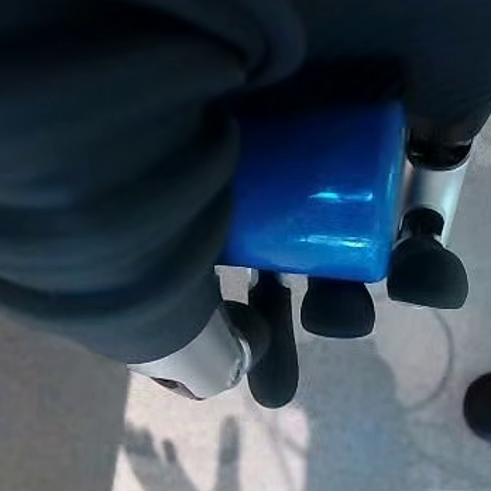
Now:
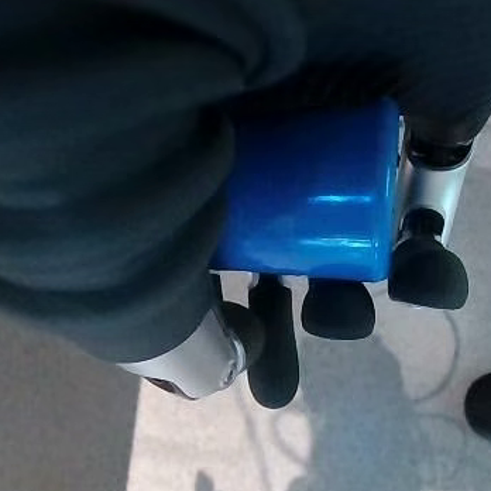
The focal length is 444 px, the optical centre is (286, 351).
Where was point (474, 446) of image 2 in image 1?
[473, 448]
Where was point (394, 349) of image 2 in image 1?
[392, 349]
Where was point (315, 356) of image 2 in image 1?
[313, 355]
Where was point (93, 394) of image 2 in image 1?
[82, 387]
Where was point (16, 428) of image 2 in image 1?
[0, 421]
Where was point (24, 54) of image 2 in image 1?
on the gripper
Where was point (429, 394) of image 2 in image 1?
[427, 395]
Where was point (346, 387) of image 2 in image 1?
[343, 385]
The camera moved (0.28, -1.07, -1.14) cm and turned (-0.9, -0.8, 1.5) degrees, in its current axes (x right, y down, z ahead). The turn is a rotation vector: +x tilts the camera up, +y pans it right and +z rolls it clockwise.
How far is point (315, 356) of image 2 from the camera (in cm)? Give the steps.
Same point in image 1: (313, 355)
Lens distortion: small
With the camera's turn undone = (313, 355) rotated by (0.9, 0.8, -1.5) degrees = (319, 347)
Disparity in y = 347 − 356 = -9 px, too small to triangulate
Depth by eye ≈ 43.9 cm
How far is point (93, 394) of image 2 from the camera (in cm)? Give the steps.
Same point in image 1: (82, 387)
Lens distortion: small
With the camera's turn undone = (82, 387) rotated by (0.9, 0.8, -1.5) degrees = (91, 385)
Disparity in y = 385 − 394 = -9 px, too small to triangulate
Depth by eye ≈ 48.7 cm
